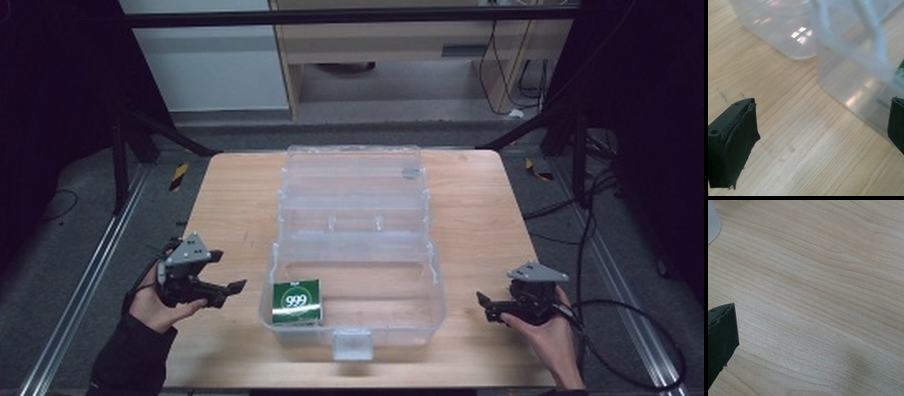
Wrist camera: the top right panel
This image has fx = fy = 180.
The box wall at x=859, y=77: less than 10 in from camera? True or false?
true
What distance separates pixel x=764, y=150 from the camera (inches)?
7.9
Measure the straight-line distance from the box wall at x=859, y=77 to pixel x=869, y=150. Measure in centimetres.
8.5
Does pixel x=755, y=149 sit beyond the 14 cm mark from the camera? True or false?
true
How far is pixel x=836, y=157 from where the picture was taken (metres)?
0.193
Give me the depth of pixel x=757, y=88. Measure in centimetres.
24.3
